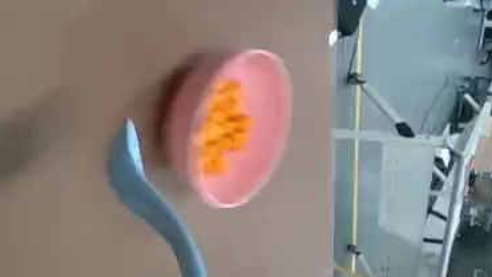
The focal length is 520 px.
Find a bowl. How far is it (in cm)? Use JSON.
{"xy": [258, 72], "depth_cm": 45.7}
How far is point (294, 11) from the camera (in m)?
0.57
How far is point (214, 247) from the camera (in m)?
0.55
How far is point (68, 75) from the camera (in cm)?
33.1
